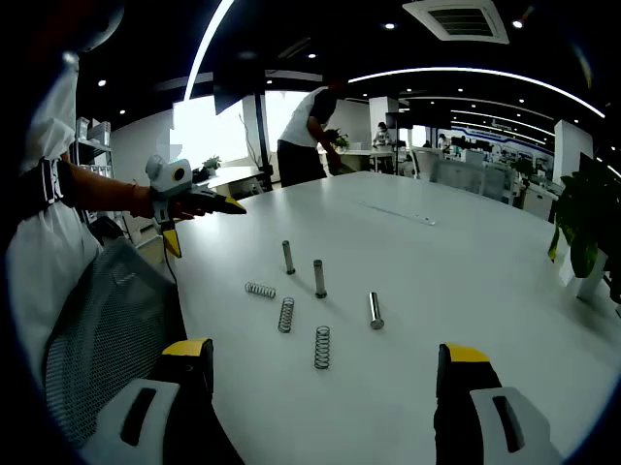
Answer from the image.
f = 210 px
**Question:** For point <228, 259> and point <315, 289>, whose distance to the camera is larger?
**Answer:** point <228, 259>

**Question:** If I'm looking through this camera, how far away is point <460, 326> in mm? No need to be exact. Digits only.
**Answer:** 208

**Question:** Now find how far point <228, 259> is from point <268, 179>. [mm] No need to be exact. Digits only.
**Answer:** 788

